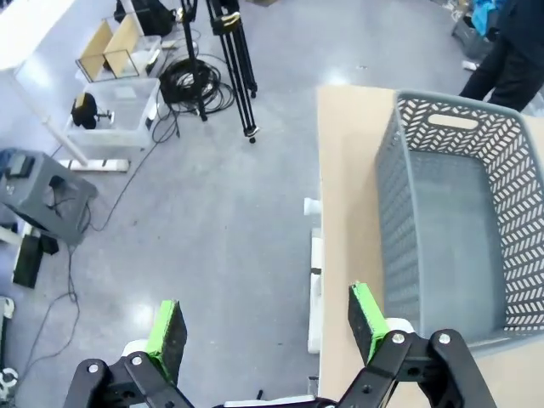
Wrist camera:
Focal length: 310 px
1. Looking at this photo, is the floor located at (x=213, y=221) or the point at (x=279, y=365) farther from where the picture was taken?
The floor located at (x=213, y=221) is the more distant one.
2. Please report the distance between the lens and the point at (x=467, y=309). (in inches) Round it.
It's roughly 14 in from the lens.
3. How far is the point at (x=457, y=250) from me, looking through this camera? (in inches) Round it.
About 15 in.
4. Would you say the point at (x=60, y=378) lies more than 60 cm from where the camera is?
Yes.
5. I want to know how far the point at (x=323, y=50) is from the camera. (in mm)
Roughly 1714 mm.
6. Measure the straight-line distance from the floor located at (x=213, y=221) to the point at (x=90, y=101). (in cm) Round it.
97 cm
